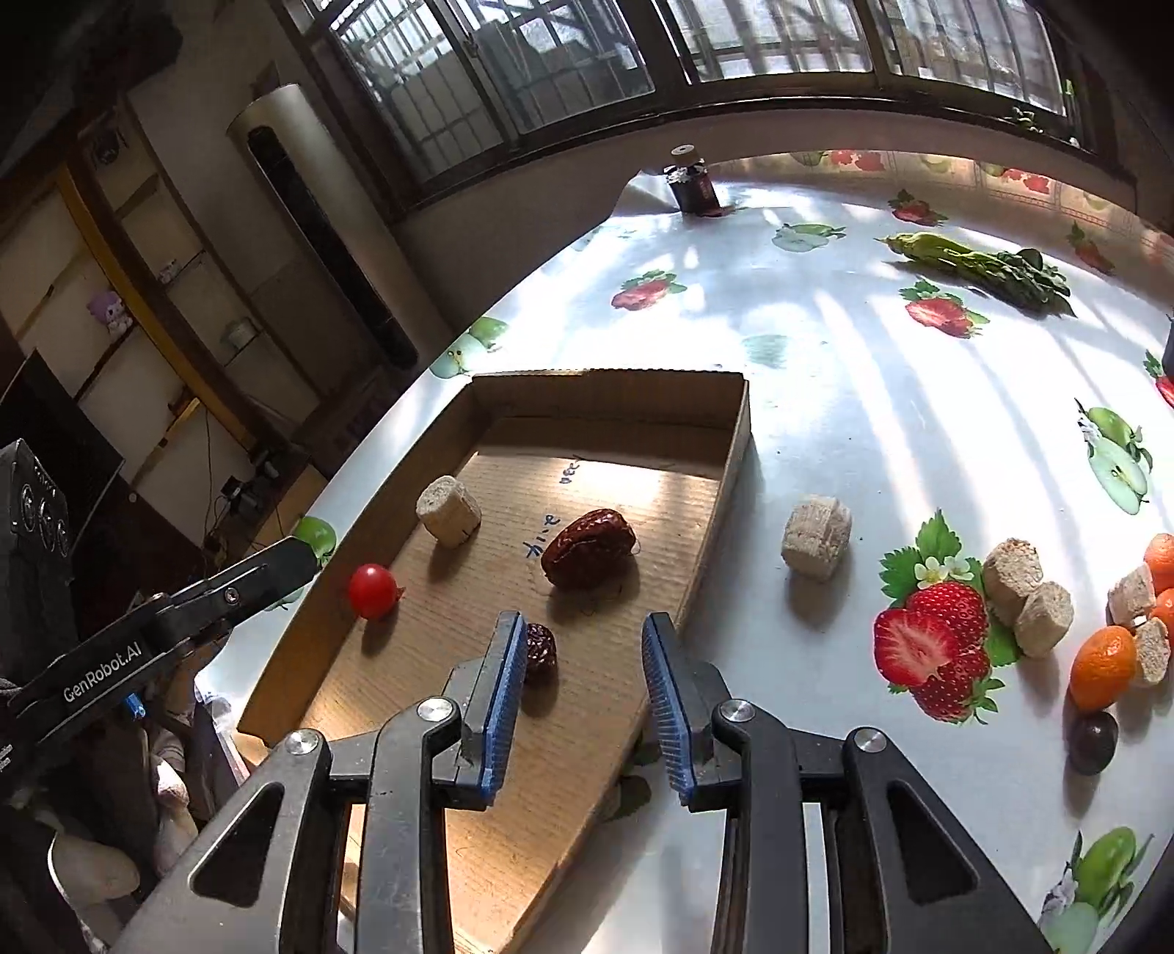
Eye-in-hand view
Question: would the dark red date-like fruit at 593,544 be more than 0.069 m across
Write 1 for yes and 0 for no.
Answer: 0

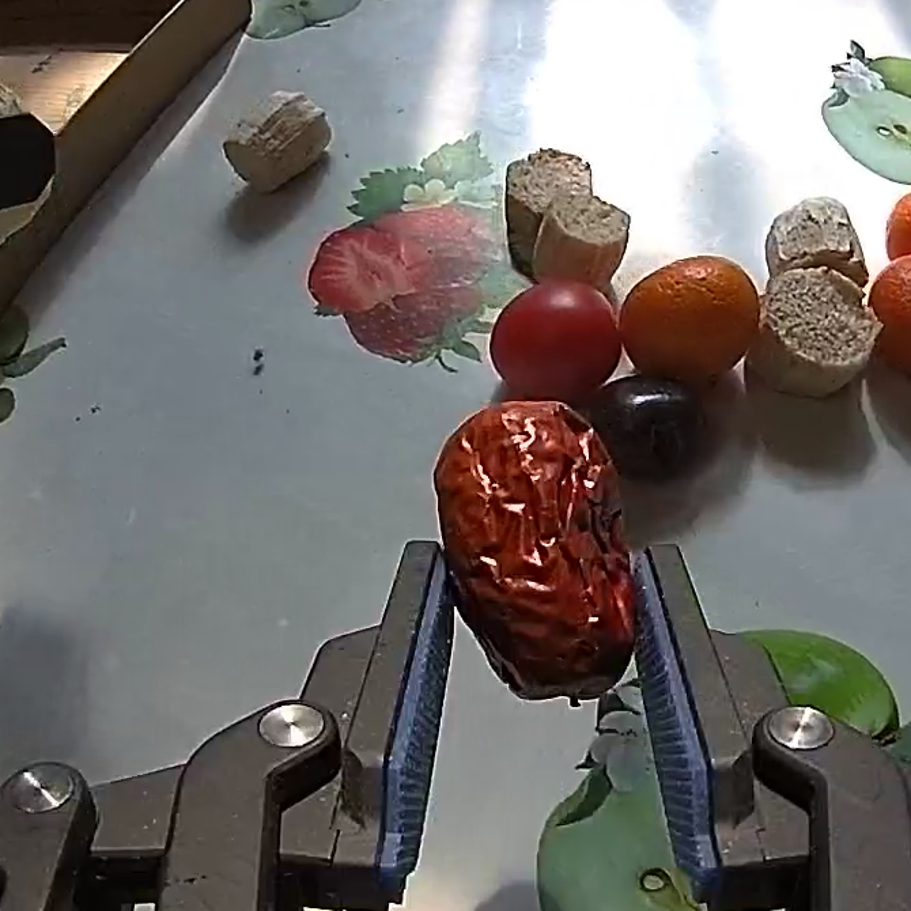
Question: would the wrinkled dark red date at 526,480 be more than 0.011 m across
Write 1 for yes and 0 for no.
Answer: 1

